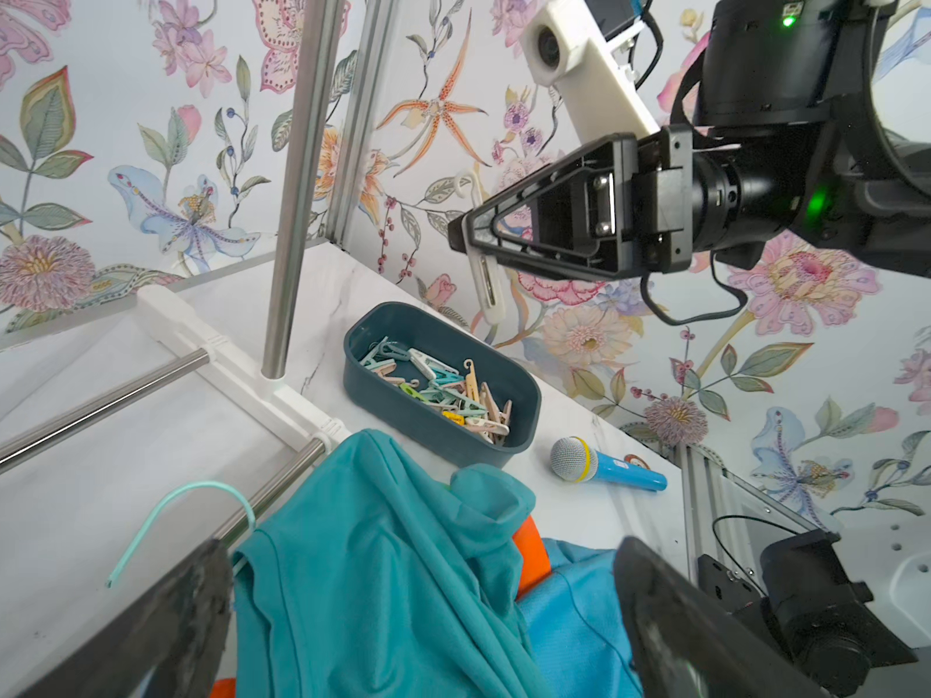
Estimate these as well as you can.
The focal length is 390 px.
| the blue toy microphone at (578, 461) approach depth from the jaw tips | 0.296 meters |
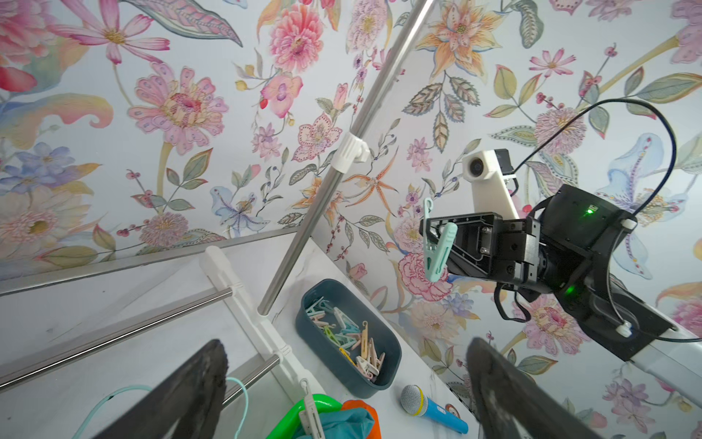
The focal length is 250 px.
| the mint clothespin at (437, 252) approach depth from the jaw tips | 0.127 meters |
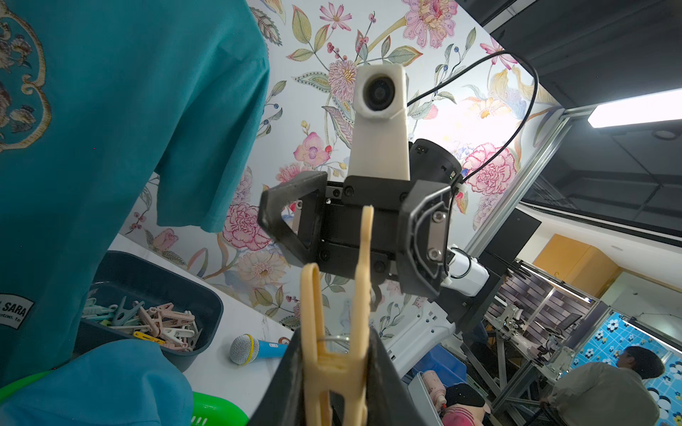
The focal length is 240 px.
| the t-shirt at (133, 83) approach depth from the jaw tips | 0.178 meters |
